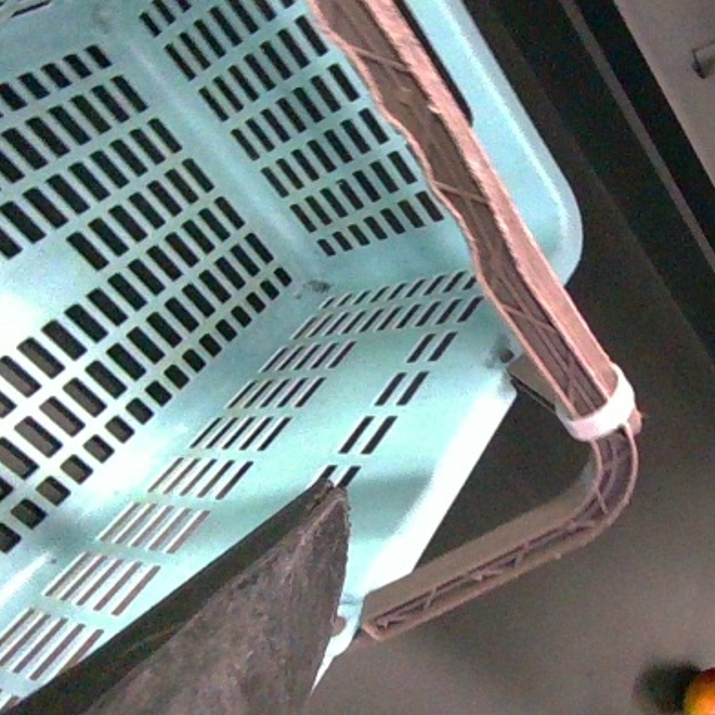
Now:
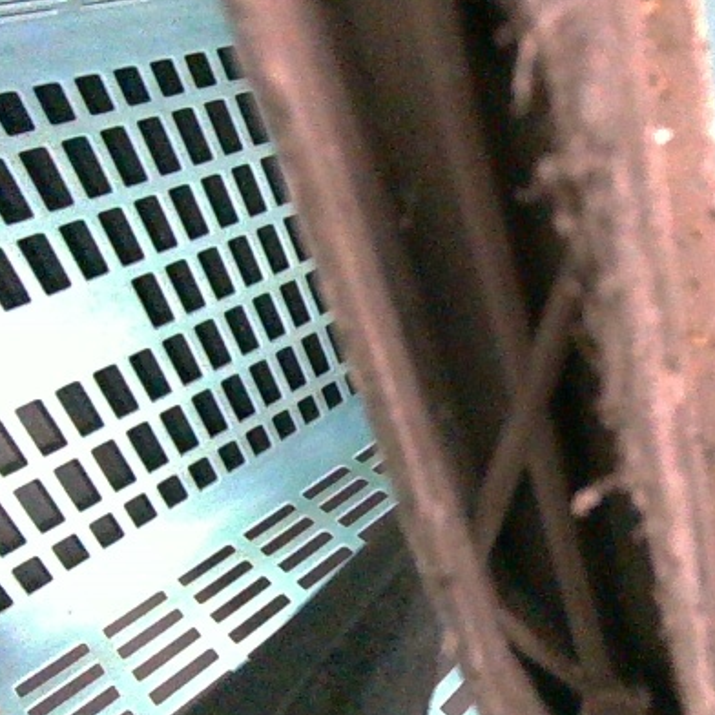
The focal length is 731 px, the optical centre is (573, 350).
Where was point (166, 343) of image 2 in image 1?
[110, 281]
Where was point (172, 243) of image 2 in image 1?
[85, 206]
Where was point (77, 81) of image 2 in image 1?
out of view
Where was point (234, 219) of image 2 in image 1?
[126, 180]
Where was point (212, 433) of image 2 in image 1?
[172, 344]
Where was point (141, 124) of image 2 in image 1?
[27, 122]
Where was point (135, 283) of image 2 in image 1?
[70, 240]
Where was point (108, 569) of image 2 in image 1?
[133, 458]
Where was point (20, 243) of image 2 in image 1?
out of view
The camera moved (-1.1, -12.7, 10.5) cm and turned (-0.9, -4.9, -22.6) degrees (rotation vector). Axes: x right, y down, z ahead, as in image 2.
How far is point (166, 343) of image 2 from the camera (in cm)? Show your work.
In image 1: (110, 281)
Lens distortion: small
Corrected for the turn = (110, 281) rotated by (0.9, 4.9, 22.6) degrees = (251, 119)
Disparity in y = 119 - 343 = -224 px
Pixels from centre = 119 - 350 = -231 px
Depth = (focal length * move down - pixels from centre * move ahead) / disparity = (731 * (-12.7) - (-231) * 10.5) / (-224) = (-9283.7 - (-2425.5)) / (-224) = -6858.2 / (-224) = 30.6 cm
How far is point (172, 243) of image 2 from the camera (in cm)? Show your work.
In image 1: (85, 206)
Lens distortion: small
Corrected for the turn = (85, 206) rotated by (0.9, 4.9, 22.6) degrees = (256, 44)
Disparity in y = 44 - 243 = -199 px
Pixels from centre = 44 - 350 = -306 px
Depth = (focal length * move down - pixels from centre * move ahead) / disparity = (731 * (-12.7) - (-306) * 10.5) / (-199) = (-9283.7 - (-3213)) / (-199) = -6070.7 / (-199) = 30.5 cm
